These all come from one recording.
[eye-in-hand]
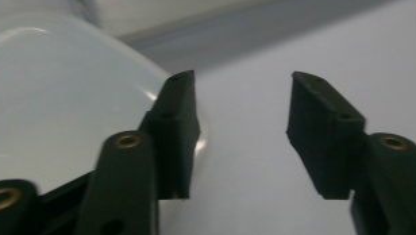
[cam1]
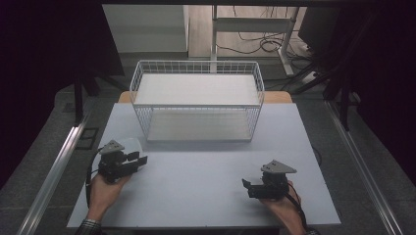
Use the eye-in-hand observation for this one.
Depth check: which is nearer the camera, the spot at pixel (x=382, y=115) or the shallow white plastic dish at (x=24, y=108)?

shallow white plastic dish at (x=24, y=108)

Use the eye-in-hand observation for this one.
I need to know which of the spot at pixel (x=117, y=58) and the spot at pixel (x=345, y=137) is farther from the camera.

spot at pixel (x=117, y=58)

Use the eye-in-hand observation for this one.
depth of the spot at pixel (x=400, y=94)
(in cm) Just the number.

22.9

